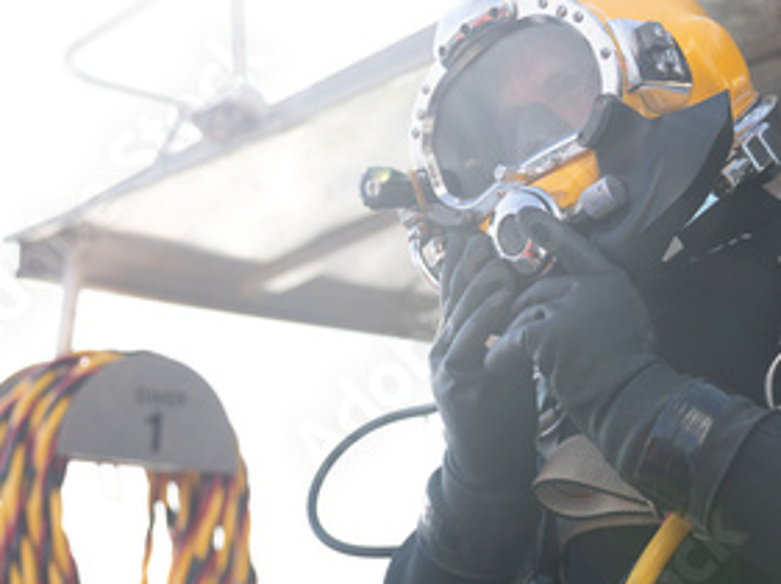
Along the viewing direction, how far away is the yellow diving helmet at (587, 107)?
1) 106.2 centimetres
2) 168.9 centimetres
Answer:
2) 168.9 centimetres
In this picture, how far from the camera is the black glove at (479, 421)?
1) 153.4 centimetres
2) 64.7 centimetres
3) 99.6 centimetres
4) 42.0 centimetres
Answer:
1) 153.4 centimetres
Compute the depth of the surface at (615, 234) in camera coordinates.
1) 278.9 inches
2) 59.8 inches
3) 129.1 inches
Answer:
2) 59.8 inches
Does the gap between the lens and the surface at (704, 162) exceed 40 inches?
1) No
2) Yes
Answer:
2) Yes
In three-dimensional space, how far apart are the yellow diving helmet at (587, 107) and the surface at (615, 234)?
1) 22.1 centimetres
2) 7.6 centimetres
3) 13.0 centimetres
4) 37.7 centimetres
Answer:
1) 22.1 centimetres
